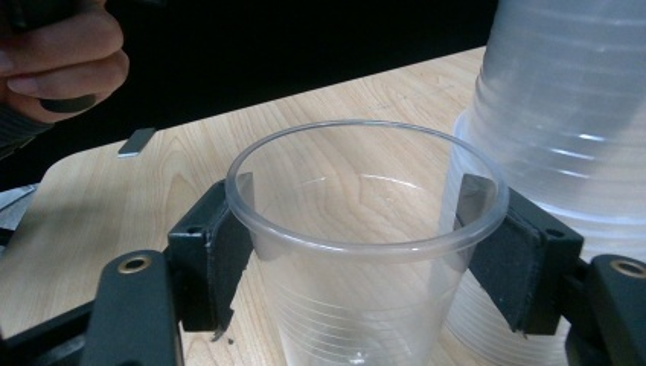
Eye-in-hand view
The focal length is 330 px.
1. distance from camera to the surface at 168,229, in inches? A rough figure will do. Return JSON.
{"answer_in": 9}
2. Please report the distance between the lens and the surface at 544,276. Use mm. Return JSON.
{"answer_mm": 66}
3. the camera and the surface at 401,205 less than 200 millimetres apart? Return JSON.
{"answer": true}
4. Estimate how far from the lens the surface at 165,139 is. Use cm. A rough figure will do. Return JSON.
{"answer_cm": 33}
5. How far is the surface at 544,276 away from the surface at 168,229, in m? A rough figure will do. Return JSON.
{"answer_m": 0.22}
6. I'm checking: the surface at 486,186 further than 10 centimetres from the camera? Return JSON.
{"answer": false}
